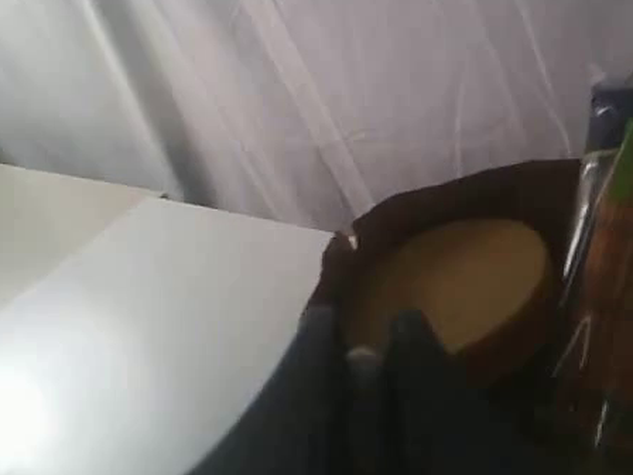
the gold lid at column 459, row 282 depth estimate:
29 centimeters.
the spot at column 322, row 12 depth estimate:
73 centimeters.
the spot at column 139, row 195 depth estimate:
116 centimeters.
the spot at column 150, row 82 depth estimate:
111 centimeters.
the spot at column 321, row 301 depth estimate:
30 centimeters.
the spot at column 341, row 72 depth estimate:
78 centimeters.
